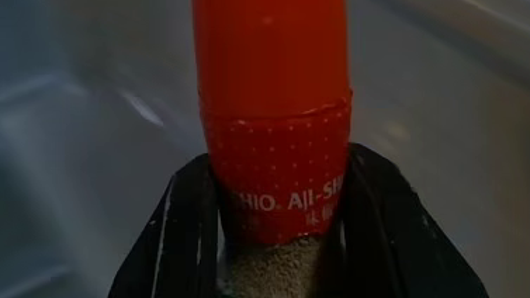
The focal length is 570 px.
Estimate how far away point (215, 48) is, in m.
0.081
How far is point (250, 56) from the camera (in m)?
0.079
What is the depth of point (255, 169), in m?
0.082
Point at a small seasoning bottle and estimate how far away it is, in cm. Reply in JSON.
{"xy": [269, 4], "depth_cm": 7.8}
